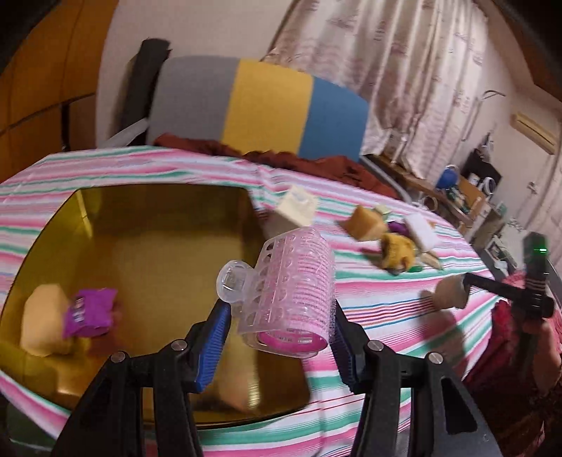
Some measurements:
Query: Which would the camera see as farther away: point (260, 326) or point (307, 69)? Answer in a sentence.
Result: Point (307, 69) is the more distant one.
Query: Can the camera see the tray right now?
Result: yes
